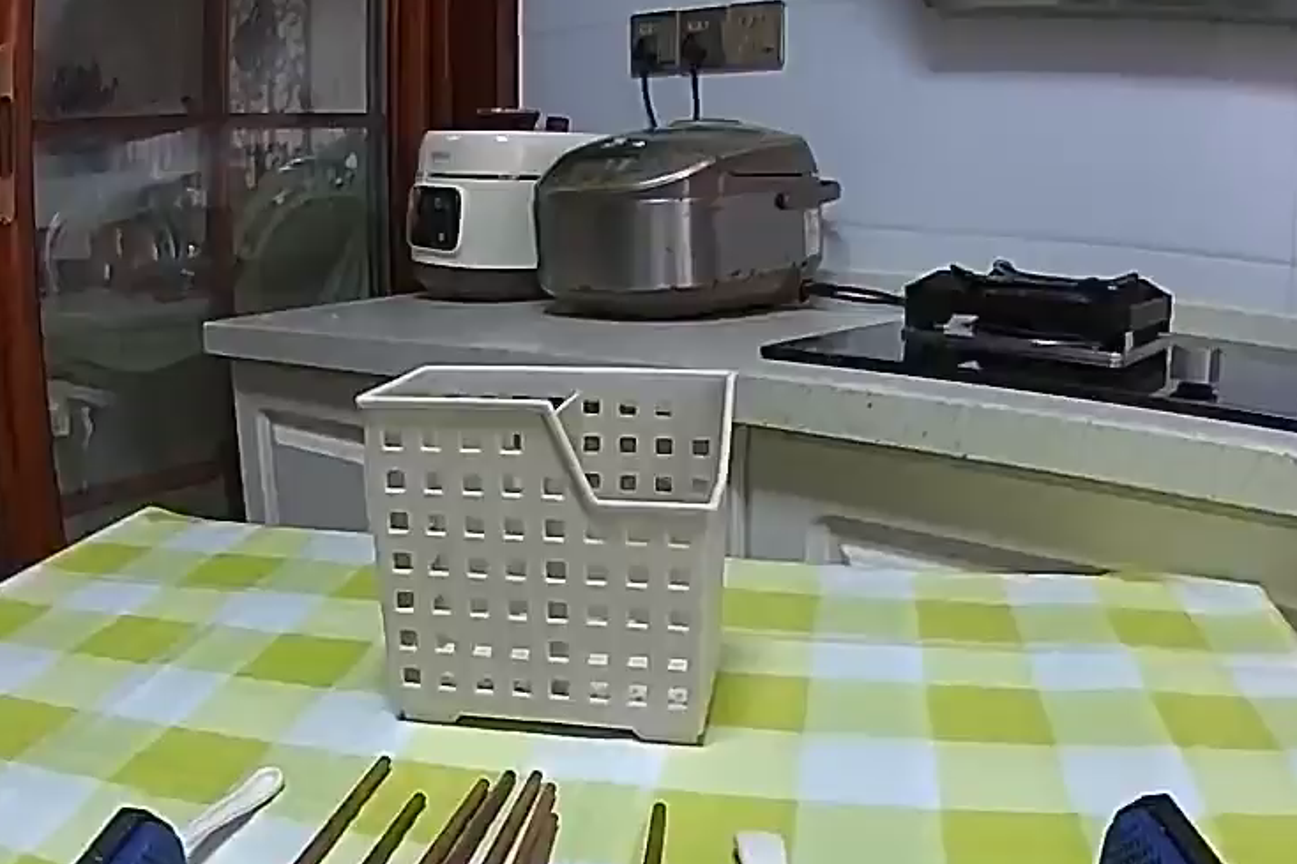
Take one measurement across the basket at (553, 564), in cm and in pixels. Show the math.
Actual size ≈ 15.0 cm
Opposite edges: (372, 539), (726, 558)
Size in the image = sqrt((726 - 372)^2 + (558 - 539)^2) = 355 px
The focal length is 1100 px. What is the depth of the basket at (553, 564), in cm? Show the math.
Distance = focal length * actual size / size in the image = 1100 * 15.0 / 355 = 46.5 cm
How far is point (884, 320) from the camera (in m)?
1.152
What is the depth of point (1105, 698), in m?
0.495
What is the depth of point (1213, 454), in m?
0.615
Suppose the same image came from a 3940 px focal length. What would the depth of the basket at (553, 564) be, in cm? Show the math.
Distance = focal length * actual size / size in the image = 3940 * 15.0 / 355 = 166.5 cm
